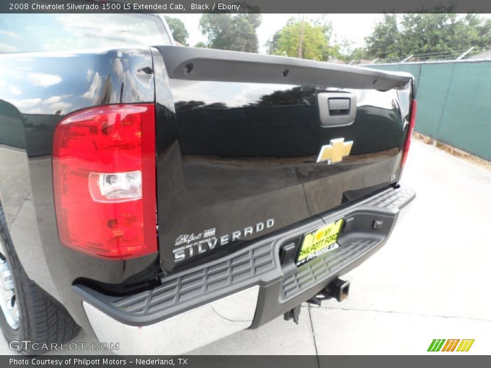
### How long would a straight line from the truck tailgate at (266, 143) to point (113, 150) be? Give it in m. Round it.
0.6

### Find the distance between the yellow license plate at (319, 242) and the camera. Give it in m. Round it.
2.1

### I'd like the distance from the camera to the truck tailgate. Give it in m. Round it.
1.7

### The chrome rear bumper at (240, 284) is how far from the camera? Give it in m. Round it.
1.6

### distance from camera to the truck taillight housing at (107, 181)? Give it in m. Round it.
1.4

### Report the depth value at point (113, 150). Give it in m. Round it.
1.4

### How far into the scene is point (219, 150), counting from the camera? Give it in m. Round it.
1.6

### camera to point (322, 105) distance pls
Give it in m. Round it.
1.9

